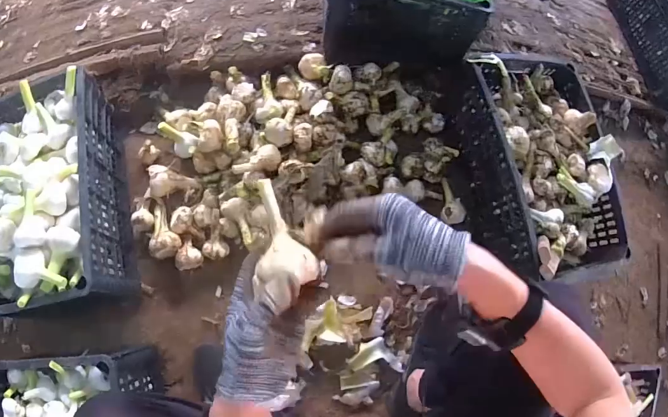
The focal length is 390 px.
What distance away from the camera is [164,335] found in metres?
0.727

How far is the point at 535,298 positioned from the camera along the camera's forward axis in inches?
11.78

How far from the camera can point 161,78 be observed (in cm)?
84.2

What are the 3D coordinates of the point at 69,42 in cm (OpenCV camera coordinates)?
(-63.0, -45.3, 75.8)

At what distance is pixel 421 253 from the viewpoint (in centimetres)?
29.8

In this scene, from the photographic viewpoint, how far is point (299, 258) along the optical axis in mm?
321

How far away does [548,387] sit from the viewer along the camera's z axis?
312mm

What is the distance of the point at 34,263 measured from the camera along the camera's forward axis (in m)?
0.486

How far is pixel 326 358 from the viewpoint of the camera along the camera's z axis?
0.745m

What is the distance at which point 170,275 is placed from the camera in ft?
2.537

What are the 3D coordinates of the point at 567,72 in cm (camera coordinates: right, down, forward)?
(58.2, -34.6, 79.4)
